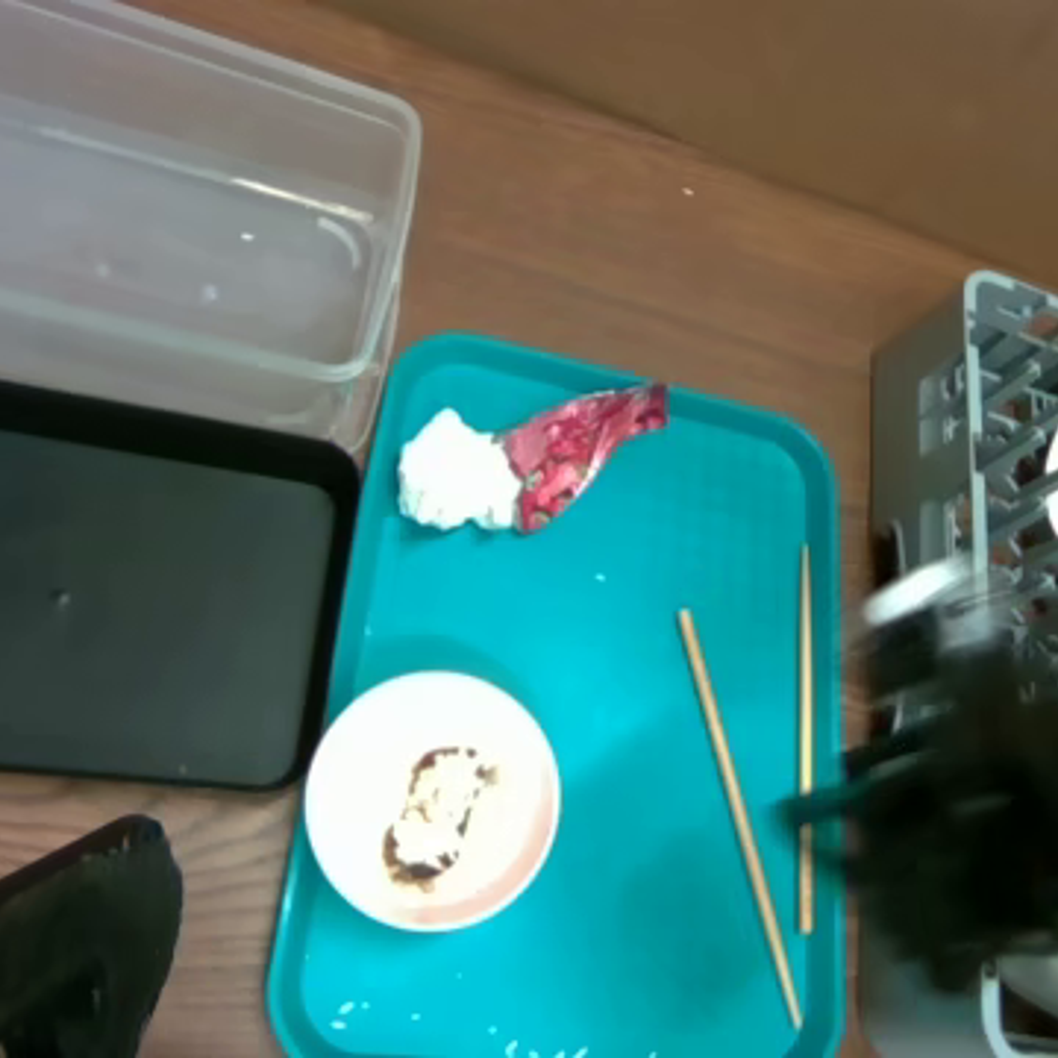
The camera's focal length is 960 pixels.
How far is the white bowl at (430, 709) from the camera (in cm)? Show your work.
Physical span ≈ 12.2 cm
Opposite edges: (432, 674), (432, 930)
Span in pixels = 930 - 674 = 256 px
Distance from the camera = focal length * physical span / span in pixels = 960 * 12.2 / 256 = 45.8 cm
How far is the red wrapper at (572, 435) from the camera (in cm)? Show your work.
Physical span ≈ 4.5 cm
Opposite edges: (551, 410), (601, 468)
Span in pixels = sqrt((601 - 551)^2 + (468 - 410)^2) = 77 px
Distance from the camera = focal length * physical span / span in pixels = 960 * 4.5 / 77 = 56.1 cm
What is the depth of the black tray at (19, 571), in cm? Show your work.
Physical span ≈ 18.3 cm
Opposite edges: (7, 764), (34, 389)
Span in pixels = sqrt((34 - 7)^2 + (764 - 389)^2) = 376 px
Distance from the camera = focal length * physical span / span in pixels = 960 * 18.3 / 376 = 46.7 cm
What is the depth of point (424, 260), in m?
0.619
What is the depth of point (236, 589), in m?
0.500
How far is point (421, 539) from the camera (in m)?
0.548
